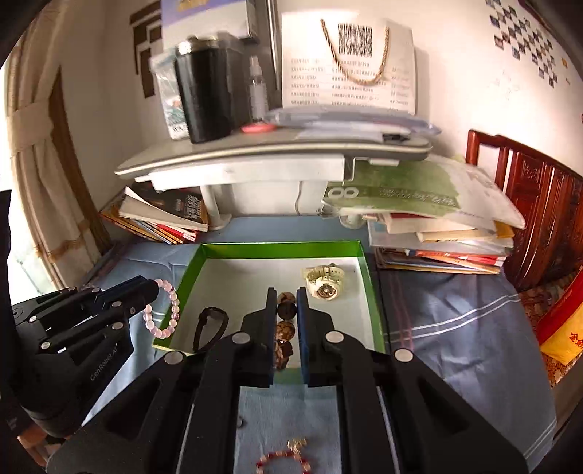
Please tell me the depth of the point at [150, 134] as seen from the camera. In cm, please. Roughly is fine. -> Looks like 49 cm.
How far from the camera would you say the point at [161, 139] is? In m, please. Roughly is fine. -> Roughly 0.50 m.
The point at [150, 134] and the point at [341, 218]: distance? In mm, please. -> Somewhere around 563 mm.
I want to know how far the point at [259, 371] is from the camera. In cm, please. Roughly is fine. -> It's 6 cm away.
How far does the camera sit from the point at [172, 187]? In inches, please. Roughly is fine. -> Estimated at 10 in.
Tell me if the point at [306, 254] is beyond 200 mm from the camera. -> Yes
